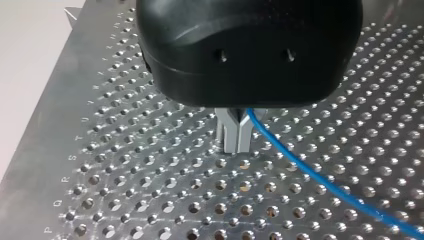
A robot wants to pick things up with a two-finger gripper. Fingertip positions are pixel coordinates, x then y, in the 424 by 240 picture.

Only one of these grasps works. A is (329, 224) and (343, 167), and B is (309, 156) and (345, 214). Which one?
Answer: A

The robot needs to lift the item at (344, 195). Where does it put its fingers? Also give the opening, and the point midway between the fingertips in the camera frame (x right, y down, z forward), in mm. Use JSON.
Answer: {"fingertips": [[296, 187], [317, 152]], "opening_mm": 41, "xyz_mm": [76, 33, 252]}

